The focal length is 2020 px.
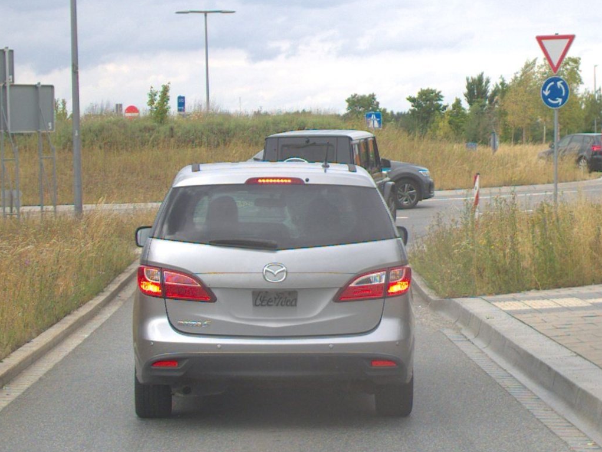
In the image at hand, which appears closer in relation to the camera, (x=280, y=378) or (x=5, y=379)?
(x=280, y=378)

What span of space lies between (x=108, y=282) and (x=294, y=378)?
1215 cm

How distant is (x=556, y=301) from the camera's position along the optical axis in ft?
67.9

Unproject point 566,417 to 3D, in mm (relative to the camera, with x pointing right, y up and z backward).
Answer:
(1678, -1203, -12789)

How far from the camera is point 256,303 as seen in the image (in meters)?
11.9

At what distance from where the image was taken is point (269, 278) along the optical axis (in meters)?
11.7

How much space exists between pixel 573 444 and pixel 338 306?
1.57 metres

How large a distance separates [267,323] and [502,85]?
85.7 feet

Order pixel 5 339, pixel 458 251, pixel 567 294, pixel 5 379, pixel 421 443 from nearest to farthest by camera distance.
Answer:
pixel 421 443 → pixel 5 379 → pixel 5 339 → pixel 567 294 → pixel 458 251

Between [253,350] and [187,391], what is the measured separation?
1.65 feet

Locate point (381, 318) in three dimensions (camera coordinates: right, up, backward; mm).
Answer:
(469, -535, -11828)

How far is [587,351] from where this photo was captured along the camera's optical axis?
15200mm

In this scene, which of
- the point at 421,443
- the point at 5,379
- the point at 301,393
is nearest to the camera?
the point at 421,443

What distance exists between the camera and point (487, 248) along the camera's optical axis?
24649 millimetres

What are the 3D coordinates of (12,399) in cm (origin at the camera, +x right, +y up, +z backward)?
(-196, -117, -1374)

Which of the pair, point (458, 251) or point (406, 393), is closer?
point (406, 393)

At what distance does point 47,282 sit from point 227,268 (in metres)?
10.0

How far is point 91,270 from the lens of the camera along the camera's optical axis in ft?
73.9

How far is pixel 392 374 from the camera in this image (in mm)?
11642

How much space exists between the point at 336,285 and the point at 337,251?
0.20 metres

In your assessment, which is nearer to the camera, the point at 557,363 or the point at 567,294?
the point at 557,363

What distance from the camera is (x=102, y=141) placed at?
5461 centimetres

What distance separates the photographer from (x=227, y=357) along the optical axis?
11778 millimetres
